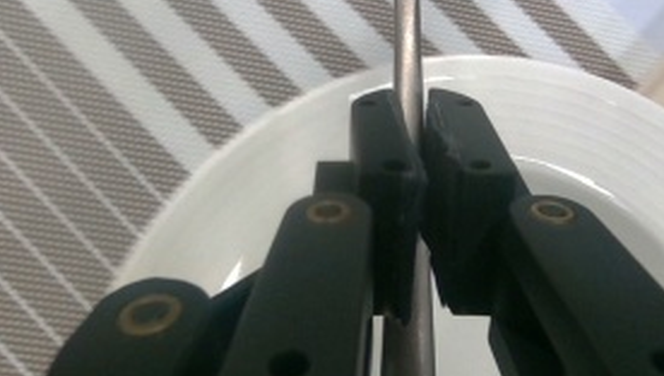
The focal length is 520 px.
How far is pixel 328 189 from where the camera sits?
0.092 m

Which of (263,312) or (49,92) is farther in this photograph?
(49,92)

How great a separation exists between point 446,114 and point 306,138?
1.94 inches

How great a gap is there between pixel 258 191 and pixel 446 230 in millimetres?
68

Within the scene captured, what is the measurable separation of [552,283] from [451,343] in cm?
10.5

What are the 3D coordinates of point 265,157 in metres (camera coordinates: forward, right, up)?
(0.140, -0.017, 0.008)

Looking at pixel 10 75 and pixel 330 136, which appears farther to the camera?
pixel 10 75

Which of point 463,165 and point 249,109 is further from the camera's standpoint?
point 249,109

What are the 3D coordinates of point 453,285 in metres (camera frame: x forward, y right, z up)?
(0.085, 0.020, -0.016)

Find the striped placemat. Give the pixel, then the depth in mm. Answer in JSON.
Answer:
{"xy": [46, 78], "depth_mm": 176}

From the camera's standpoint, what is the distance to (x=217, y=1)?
0.181m

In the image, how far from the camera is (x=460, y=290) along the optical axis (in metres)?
0.086

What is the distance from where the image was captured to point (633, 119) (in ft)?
0.471

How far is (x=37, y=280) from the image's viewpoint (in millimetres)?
166

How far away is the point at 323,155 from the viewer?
0.142 metres

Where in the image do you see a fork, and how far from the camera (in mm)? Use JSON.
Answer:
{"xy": [412, 30], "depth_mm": 117}

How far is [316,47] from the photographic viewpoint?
0.180m

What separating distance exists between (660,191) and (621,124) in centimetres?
2.3

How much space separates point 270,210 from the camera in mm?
142
